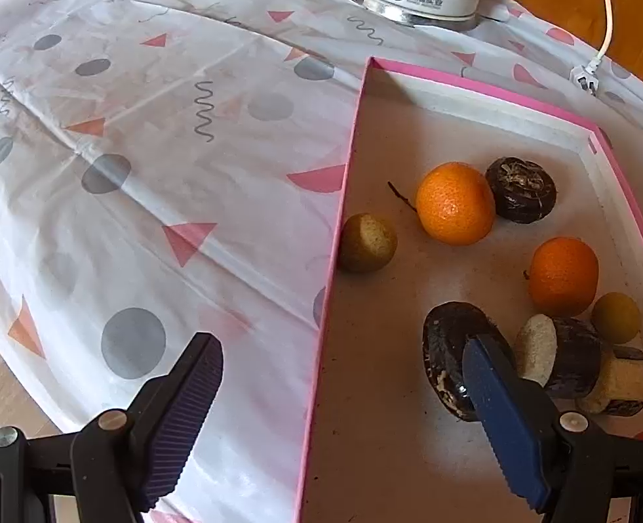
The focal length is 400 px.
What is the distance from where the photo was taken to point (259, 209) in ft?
0.650

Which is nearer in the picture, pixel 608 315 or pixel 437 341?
pixel 437 341

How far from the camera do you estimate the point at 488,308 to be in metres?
0.178

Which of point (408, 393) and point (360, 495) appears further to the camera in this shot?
point (408, 393)

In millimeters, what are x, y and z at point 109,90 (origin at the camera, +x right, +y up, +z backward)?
(-156, 119, -244)

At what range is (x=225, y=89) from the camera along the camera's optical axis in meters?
0.256

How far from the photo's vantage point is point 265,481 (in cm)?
13.4

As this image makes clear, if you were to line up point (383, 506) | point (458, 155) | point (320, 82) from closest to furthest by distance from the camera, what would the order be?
1. point (383, 506)
2. point (458, 155)
3. point (320, 82)

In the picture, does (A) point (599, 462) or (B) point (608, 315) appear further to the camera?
(B) point (608, 315)

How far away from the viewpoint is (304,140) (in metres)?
0.233

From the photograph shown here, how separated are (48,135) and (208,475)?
0.224 meters

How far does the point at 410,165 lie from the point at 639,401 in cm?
17.7

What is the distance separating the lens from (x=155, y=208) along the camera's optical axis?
18.9 cm

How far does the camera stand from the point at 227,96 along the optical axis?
0.823 feet

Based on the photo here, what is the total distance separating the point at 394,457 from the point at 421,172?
0.155 metres

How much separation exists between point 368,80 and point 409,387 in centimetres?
19.5

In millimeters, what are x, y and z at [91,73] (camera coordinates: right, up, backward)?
(-186, 144, -257)

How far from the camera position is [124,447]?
0.224 ft

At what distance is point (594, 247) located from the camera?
210mm

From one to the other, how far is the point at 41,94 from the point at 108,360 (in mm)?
225

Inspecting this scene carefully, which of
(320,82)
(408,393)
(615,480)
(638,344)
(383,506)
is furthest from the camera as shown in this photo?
(320,82)

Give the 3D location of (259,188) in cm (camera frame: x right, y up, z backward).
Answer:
(-3.2, 3.8, -20.6)

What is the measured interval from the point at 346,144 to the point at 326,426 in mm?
162
